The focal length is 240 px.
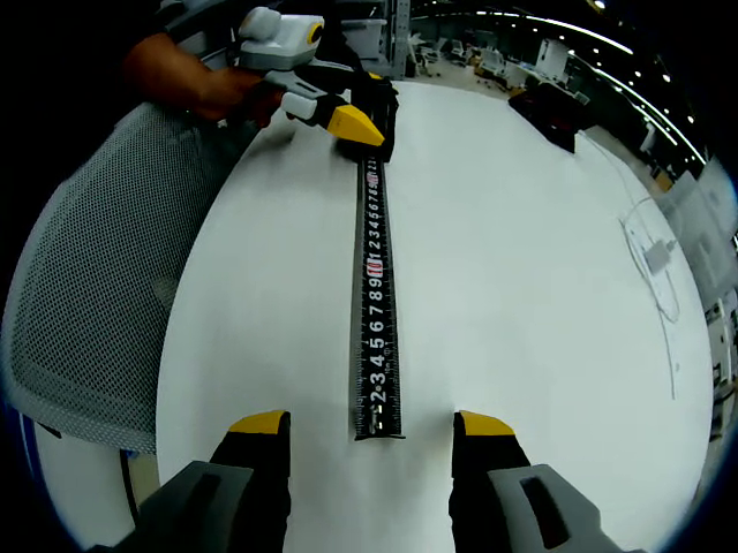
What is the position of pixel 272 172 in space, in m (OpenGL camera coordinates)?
(-0.107, 0.129, -0.223)

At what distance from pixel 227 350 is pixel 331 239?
113 millimetres

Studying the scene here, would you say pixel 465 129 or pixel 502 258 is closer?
pixel 502 258

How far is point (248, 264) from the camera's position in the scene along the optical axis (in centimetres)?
17.4

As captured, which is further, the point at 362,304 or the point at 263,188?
the point at 263,188

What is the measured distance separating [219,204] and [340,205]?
0.13 m

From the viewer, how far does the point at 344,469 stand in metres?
0.12

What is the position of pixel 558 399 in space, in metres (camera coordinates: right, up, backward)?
(0.134, -0.077, -0.126)

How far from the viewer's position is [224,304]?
160 mm

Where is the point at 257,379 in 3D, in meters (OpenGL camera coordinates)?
(-0.074, -0.056, -0.138)

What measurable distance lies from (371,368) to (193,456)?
0.496ft

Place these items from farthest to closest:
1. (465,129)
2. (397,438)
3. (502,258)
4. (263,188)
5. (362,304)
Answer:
(465,129) → (263,188) → (502,258) → (362,304) → (397,438)

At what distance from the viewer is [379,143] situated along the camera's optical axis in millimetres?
200

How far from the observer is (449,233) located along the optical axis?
0.18 metres

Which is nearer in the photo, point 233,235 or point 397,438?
point 397,438

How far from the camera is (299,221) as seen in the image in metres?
0.19

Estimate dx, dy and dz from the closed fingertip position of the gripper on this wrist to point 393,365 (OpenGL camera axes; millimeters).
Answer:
(8, 20, -8)

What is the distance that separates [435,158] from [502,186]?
7.7 centimetres

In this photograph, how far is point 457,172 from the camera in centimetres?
21.8

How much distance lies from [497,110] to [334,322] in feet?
1.54

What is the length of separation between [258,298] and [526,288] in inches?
7.90

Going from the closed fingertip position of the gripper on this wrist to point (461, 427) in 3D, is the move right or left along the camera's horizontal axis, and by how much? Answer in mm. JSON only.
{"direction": "right", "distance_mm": 34}

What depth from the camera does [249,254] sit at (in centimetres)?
17.8

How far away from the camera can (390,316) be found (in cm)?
14.7

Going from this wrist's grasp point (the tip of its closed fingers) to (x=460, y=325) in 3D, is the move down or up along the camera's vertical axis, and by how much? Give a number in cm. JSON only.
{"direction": "up", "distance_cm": 4.0}

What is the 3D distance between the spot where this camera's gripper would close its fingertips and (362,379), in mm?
17

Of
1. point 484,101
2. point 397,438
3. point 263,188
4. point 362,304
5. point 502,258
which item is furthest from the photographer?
point 484,101
